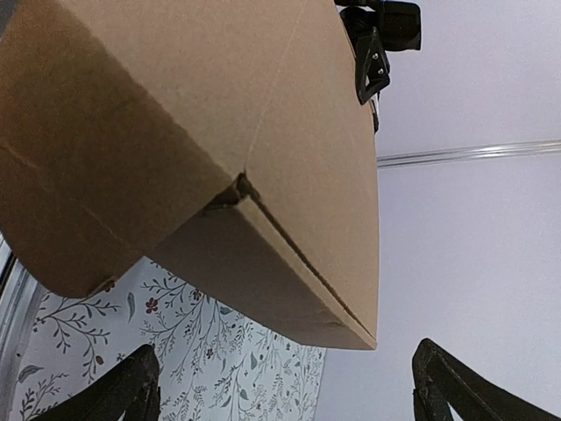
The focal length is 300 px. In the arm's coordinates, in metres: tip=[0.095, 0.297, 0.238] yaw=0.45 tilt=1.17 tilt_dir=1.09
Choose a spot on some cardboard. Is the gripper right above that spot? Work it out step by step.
Cardboard: pixel (194, 135)
Where the gripper would land: (51, 293)
Error right in the image ~ -0.051 m (as if seen from straight overhead; perspective puts the point's pixel right of the landing spot)
Error up in the image ~ 0.060 m
Image right, in the arm's axes = (cos(yaw), sin(yaw)) = (cos(0.45), sin(0.45)) = (0.900, 0.435)
Image up, in the arm's axes = (-sin(yaw), cos(yaw)) = (-0.435, 0.900)
Move = error right * image right + error up * image up = -0.051 * (0.900, 0.435) + 0.060 * (-0.435, 0.900) = (-0.072, 0.032) m
Target = tip + move = (0.095, 0.297) + (-0.072, 0.032) = (0.023, 0.329) m
Length of the move = sqrt((-0.072)**2 + 0.032**2) = 0.079 m
Lined up (within 0.02 m)? 0.079 >= 0.02, so no
